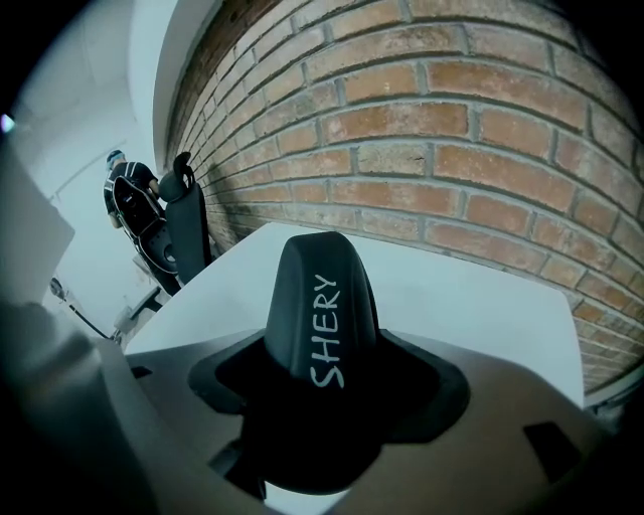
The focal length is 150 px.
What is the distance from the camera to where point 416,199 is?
0.719ft

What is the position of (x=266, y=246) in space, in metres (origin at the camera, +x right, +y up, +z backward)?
(-0.150, 0.031, -0.391)

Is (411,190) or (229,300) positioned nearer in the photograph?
(411,190)

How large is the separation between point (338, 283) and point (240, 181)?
0.568 metres

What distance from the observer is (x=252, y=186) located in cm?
45.9

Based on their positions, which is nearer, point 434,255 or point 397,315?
point 397,315

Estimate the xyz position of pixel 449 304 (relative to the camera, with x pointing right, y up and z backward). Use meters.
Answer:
(0.180, -0.065, -0.175)

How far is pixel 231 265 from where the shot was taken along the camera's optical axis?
363 millimetres

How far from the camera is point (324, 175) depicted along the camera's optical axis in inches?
11.46

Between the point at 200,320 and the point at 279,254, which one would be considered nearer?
the point at 200,320

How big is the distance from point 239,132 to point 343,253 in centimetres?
49.1

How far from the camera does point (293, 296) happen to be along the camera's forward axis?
0.324ft

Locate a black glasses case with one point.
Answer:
[324,303]

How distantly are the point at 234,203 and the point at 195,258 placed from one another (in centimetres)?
29.2

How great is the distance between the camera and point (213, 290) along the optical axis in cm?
30.0

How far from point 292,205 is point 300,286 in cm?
35.5

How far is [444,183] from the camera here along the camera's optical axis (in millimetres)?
177

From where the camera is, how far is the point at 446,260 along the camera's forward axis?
0.765 ft
